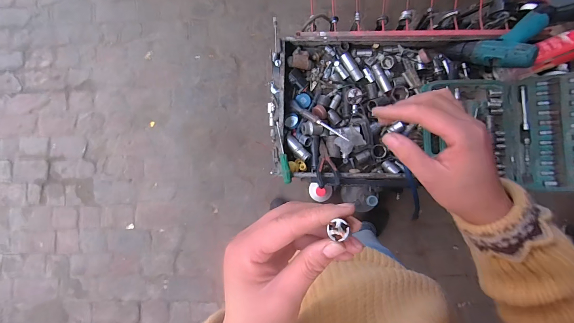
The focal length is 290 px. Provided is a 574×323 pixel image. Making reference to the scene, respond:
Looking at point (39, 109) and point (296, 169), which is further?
point (39, 109)

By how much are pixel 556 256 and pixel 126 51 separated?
1725 millimetres

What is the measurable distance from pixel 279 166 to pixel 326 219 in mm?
490

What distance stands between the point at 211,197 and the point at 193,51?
0.736 m

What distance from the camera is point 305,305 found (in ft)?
0.914

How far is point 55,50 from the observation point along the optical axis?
1.537m

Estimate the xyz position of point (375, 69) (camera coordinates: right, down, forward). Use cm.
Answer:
(22.0, -22.6, 71.1)

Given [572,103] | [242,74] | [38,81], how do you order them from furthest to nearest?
[38,81] > [242,74] > [572,103]

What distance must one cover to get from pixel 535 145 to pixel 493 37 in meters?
0.251

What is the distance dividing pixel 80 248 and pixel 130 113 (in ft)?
2.339

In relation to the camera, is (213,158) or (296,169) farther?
(213,158)

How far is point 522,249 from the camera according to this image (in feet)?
0.813

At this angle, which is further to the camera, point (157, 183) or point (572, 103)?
point (157, 183)

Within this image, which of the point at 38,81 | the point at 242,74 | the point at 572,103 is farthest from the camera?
the point at 38,81

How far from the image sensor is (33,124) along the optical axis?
1.552 m

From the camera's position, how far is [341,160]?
726mm

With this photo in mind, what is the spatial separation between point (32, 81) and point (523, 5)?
6.825ft

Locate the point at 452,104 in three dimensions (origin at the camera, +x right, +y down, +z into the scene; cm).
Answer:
(15.0, -5.2, 26.0)

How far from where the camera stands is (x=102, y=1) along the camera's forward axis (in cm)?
148.5

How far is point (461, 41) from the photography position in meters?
0.658

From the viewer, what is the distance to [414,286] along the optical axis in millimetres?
374

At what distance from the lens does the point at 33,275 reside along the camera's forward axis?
1471 millimetres

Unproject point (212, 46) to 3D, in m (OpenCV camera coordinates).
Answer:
(-0.372, -0.572, 1.448)
